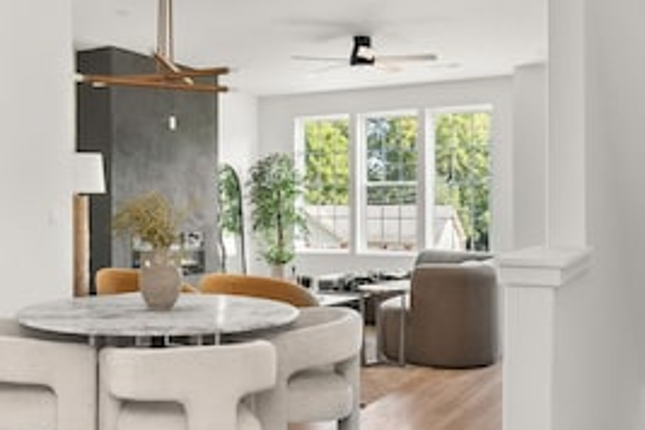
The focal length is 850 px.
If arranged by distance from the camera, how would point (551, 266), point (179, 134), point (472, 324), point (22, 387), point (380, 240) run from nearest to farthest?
point (551, 266)
point (22, 387)
point (472, 324)
point (179, 134)
point (380, 240)

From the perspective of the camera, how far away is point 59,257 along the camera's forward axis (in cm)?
522

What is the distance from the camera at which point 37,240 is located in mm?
5026

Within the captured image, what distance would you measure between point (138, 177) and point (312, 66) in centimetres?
221

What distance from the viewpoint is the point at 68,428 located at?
10.2 feet

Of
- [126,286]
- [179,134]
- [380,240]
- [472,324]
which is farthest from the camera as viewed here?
[380,240]

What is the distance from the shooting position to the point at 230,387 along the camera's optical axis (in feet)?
9.36

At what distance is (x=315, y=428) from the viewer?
187 inches

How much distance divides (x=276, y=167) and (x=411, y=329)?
4.09 meters

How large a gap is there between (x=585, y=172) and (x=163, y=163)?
218 inches

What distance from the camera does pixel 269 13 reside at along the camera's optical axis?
6.37m

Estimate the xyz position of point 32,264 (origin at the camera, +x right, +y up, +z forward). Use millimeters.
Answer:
(-1765, -301, 4999)

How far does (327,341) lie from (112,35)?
4419 millimetres

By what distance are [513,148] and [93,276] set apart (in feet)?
15.1

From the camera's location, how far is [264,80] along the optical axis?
373 inches

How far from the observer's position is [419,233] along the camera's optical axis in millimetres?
10009

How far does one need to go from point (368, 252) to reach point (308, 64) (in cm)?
278

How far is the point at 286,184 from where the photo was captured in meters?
10.1

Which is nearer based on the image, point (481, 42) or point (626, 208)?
point (626, 208)

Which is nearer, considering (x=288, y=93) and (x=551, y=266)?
(x=551, y=266)

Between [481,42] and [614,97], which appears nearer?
[614,97]

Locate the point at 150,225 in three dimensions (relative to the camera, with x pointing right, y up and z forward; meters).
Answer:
(-0.74, -0.05, 3.60)

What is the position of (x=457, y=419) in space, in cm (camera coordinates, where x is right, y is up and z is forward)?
(77, -118, 505)
